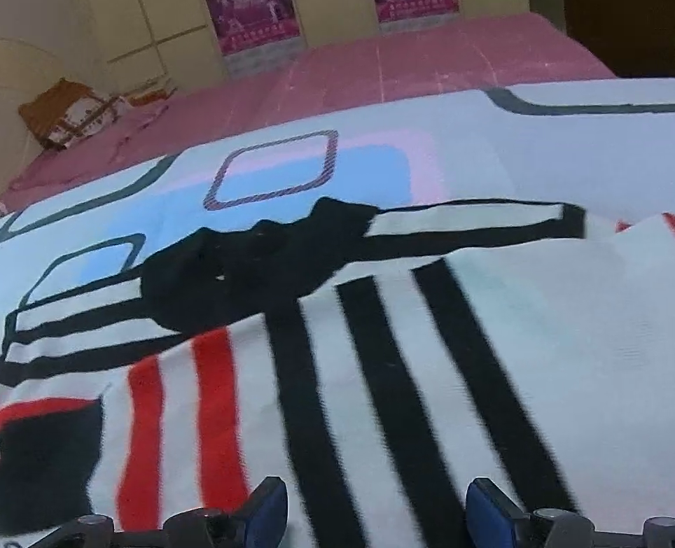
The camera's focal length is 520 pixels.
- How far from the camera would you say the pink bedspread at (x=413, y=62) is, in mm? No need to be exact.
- About 1401 millimeters
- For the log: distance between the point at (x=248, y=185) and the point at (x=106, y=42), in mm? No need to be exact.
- About 2388 millimeters
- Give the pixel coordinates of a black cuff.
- (x=42, y=468)
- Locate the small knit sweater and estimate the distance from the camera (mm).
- (x=448, y=363), 208 millimeters
